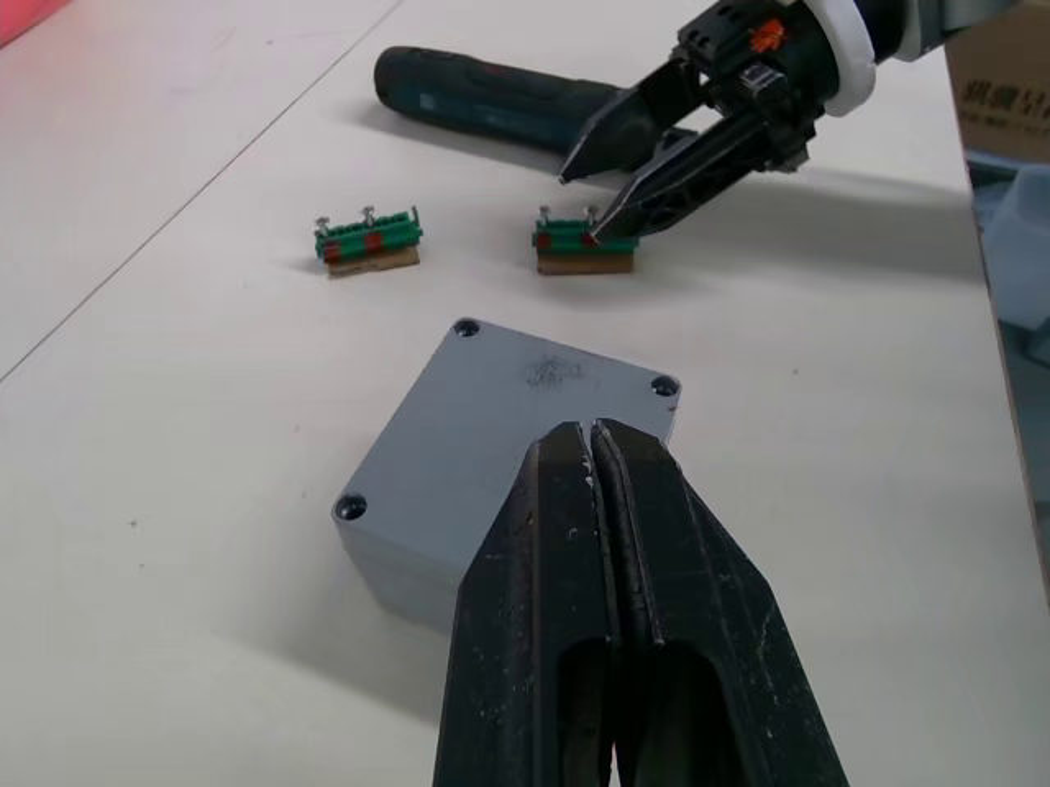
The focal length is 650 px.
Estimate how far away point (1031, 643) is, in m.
0.192
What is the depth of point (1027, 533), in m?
0.215
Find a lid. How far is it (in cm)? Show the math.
Position in the image: (534, 412)
Endpoints: (354, 562), (593, 354)
Apparent size = √((593 − 354)² + (562 − 354)²) = 317 px
Actual size ≈ 8.8 cm
Depth = focal length × actual size ÷ apparent size = 650 × 8.8 ÷ 317 = 18.0 cm
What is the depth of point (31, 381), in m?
0.265
